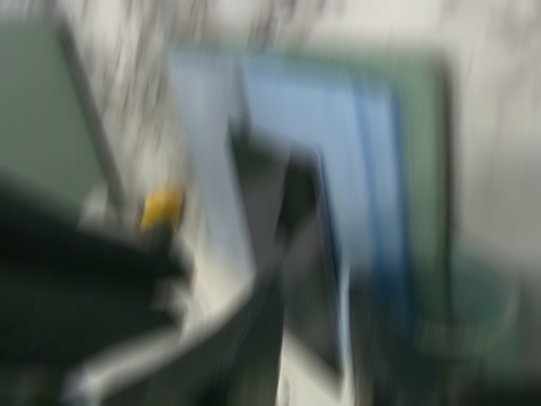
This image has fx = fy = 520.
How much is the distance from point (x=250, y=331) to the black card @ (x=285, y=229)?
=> about 7.5 cm
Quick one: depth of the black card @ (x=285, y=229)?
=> about 17.4 cm
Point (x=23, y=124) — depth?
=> about 41.7 cm
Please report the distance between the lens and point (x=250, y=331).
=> about 10.1 cm
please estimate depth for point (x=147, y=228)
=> about 33.8 cm
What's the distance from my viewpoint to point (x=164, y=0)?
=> about 22.9 cm
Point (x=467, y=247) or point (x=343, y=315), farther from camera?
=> point (x=343, y=315)
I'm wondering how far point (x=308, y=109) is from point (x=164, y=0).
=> about 12.3 cm
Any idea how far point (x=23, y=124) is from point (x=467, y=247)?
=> about 38.7 cm
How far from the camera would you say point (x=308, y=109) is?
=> about 13.8 cm
